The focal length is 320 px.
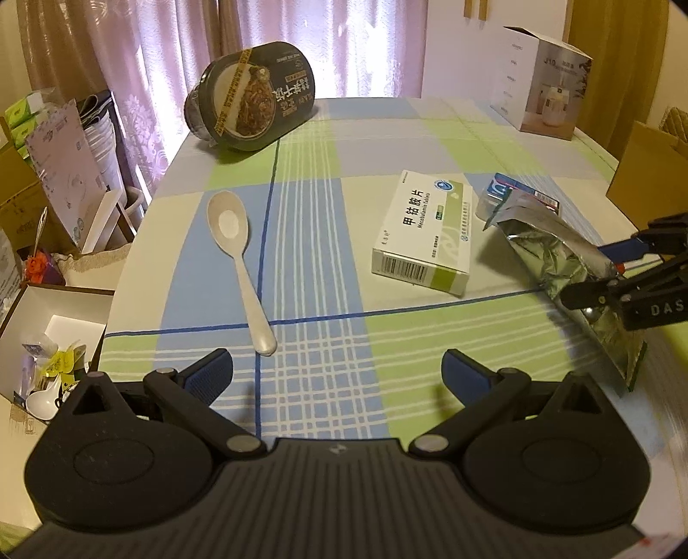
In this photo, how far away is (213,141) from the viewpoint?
337 mm

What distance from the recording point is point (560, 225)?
188 mm

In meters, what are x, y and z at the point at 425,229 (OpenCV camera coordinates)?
(0.066, -0.034, 0.238)

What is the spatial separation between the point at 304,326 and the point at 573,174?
0.447 metres

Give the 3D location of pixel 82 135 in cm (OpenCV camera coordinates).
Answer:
(-89.1, -48.2, 76.9)

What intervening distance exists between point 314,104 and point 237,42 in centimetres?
84.6

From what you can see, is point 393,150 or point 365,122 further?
point 365,122

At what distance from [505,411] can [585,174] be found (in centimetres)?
49.8

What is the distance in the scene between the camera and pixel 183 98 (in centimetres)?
108.9

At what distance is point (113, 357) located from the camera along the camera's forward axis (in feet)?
0.613

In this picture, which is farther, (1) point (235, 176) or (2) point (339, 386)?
(1) point (235, 176)

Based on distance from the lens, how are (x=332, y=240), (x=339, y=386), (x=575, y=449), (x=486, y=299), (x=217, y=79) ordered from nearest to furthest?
(x=575, y=449) → (x=339, y=386) → (x=486, y=299) → (x=332, y=240) → (x=217, y=79)

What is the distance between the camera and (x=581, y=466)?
42 mm

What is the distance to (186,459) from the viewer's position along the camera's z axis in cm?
5.1

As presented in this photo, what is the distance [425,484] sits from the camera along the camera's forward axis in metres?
0.048

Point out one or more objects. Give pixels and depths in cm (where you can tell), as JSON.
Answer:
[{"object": "brown cardboard box", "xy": [645, 172]}, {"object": "white spoon", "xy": [237, 254], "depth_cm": 25.0}, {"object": "checked tablecloth", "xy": [310, 224], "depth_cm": 28.0}, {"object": "pouch", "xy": [555, 245], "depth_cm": 18.3}, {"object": "white humidifier box", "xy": [542, 82], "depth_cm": 38.5}, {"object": "dark instant-noodle tub", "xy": [254, 95], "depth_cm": 34.1}]

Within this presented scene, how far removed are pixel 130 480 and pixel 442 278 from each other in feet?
0.703

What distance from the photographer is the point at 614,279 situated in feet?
0.508
